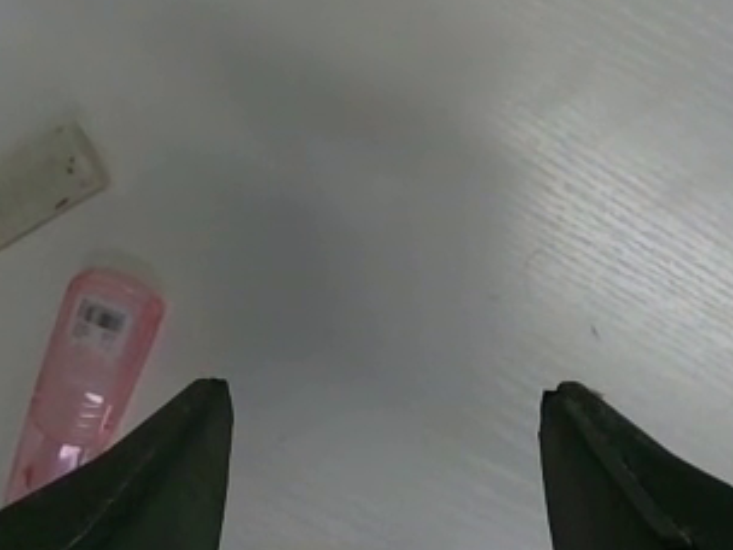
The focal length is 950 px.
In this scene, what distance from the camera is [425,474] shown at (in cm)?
27.8

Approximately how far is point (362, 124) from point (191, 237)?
5.8cm

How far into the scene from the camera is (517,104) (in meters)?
0.260

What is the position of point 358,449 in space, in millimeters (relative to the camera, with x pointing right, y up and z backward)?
(-2, -51, -278)

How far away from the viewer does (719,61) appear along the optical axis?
25.5cm

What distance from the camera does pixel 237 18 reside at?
26.3cm

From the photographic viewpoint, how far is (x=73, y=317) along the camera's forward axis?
0.886 feet

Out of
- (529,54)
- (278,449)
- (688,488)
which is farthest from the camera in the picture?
(278,449)

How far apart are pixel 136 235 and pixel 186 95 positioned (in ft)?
0.139

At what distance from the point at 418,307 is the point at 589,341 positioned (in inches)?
1.95

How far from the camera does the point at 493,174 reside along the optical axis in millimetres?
264

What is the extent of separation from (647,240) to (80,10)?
171 millimetres

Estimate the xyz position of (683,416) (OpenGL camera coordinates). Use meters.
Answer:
(0.091, -0.040, -0.269)

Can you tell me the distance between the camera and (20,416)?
28.4 cm

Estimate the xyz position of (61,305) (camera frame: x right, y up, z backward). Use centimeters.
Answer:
(-8.8, -0.9, -27.8)

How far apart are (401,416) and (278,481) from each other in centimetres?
4.1

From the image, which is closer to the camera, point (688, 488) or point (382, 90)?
point (688, 488)

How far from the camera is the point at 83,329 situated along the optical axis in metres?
0.269

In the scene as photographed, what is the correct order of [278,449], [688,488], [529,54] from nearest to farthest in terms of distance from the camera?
[688,488] → [529,54] → [278,449]

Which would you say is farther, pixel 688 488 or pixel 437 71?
pixel 437 71

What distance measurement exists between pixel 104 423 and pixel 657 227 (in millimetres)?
167

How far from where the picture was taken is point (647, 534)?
0.284ft
